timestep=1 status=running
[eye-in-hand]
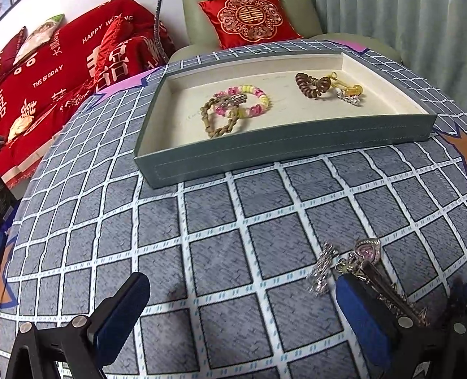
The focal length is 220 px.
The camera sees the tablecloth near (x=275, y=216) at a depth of 14 cm.
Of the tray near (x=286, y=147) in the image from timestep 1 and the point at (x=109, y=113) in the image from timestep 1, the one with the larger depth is the point at (x=109, y=113) in the image from timestep 1.
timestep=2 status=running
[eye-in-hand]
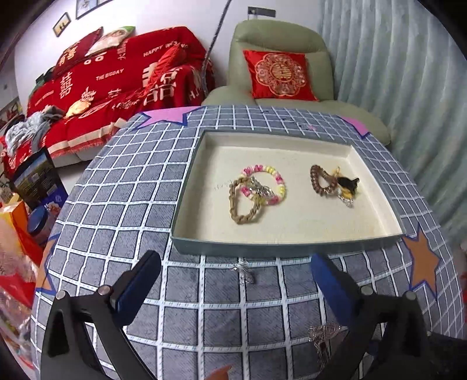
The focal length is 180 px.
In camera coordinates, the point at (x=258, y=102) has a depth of 85 cm.
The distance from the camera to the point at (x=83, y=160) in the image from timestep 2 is 101 cm.
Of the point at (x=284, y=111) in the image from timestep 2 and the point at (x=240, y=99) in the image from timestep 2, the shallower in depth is the point at (x=284, y=111) in the image from timestep 2.
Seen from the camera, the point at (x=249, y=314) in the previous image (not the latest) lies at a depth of 11 cm.
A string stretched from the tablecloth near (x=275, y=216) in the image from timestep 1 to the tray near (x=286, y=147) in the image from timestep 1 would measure 6 cm.
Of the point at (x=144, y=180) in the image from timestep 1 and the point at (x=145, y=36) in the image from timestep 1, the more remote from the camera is the point at (x=145, y=36) in the image from timestep 1.
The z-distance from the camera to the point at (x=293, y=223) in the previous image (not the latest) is 14 cm.
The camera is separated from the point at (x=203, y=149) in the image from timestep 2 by 29 cm.
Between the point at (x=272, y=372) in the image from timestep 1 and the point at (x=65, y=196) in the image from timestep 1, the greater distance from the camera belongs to the point at (x=65, y=196) in the image from timestep 1.
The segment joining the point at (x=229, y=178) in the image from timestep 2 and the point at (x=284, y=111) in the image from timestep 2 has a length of 34 cm.
